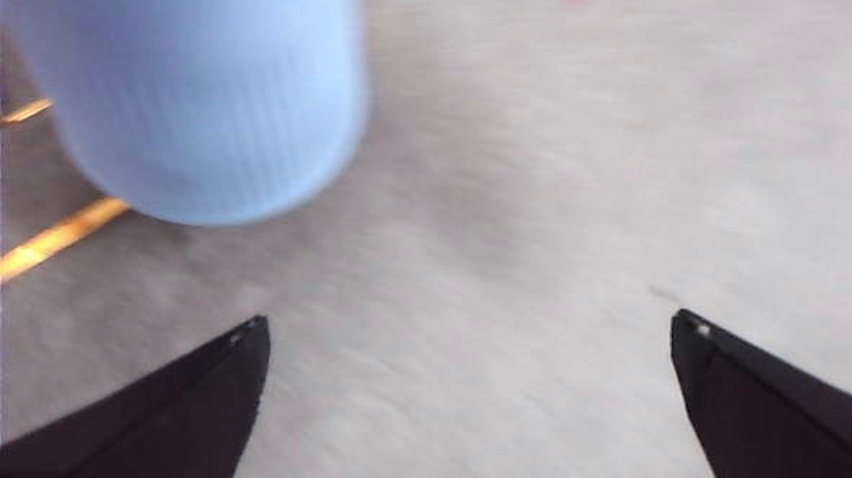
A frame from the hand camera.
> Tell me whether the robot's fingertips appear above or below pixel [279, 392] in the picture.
above
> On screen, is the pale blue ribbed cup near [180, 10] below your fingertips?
no
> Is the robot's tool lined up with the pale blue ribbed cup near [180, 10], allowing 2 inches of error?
no
